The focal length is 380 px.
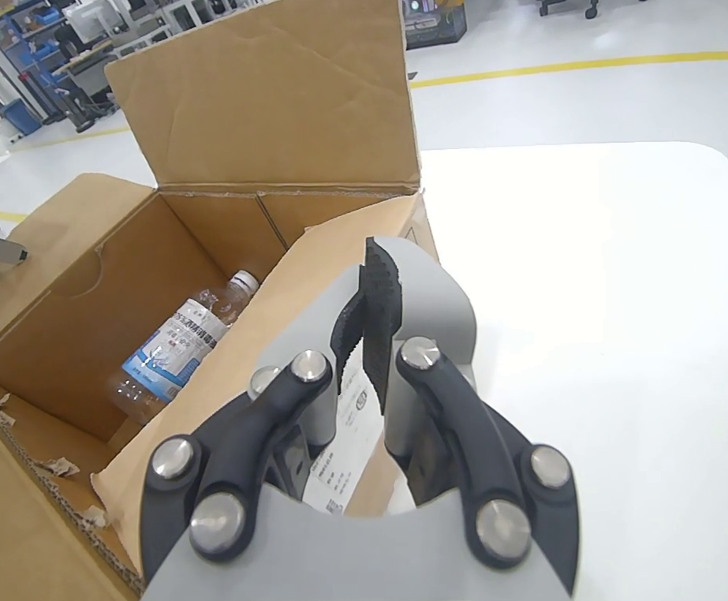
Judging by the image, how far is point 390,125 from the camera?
223 millimetres

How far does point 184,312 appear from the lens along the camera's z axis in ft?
1.30

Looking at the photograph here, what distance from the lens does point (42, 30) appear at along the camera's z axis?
13.873 ft

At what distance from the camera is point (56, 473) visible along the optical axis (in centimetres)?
21.2

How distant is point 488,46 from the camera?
2.26 meters

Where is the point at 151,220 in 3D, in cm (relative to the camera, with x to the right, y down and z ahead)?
(-21.4, -7.9, 37.3)

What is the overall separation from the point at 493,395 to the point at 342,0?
0.969 ft

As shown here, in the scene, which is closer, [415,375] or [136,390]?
[415,375]

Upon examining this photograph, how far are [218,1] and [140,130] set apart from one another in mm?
5647

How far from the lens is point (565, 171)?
43.2 cm

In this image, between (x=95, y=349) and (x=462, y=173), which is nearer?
(x=95, y=349)

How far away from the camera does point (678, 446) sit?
0.24 metres

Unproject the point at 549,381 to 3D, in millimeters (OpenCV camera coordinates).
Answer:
(147, 65, 302)

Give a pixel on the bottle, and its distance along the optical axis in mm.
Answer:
[183,345], 381 mm

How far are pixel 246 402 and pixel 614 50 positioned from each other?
2.50 metres

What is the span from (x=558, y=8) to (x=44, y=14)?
5.88m

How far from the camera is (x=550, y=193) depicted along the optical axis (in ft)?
1.38

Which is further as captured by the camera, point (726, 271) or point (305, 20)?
point (726, 271)
